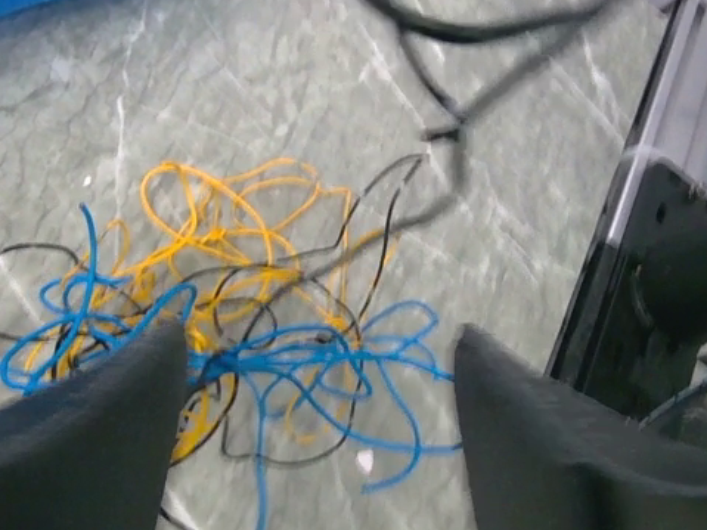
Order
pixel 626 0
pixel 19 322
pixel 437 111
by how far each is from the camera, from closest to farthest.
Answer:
pixel 19 322 → pixel 437 111 → pixel 626 0

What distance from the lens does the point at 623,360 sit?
36.8 centimetres

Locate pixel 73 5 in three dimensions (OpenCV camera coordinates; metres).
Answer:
(-0.139, -0.128, 0.310)

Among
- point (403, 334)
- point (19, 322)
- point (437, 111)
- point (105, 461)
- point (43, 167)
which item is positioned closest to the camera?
point (105, 461)

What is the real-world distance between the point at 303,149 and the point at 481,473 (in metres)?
0.246

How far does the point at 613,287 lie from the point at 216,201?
23.9cm

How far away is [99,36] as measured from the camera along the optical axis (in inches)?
12.24

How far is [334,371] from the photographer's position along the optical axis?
307 mm

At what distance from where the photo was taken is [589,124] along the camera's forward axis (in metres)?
0.432

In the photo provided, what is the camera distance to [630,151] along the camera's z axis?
439 millimetres

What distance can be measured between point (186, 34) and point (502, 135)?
0.196 meters

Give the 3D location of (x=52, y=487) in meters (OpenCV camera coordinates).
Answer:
(-0.038, 0.028, 0.080)

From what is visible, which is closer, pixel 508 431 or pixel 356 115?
pixel 508 431

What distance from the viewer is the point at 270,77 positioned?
343 mm

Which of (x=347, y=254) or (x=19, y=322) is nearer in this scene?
(x=19, y=322)

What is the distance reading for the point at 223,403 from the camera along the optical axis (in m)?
0.282

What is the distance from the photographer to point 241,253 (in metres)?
0.306

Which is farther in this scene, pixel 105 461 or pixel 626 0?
pixel 626 0

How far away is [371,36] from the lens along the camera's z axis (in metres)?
0.379

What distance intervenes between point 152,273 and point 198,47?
12.6cm

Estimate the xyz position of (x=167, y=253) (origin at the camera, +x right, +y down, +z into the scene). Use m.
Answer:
(-0.085, -0.005, 0.291)

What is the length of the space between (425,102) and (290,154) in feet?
0.320

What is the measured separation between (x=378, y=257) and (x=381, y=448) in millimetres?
96
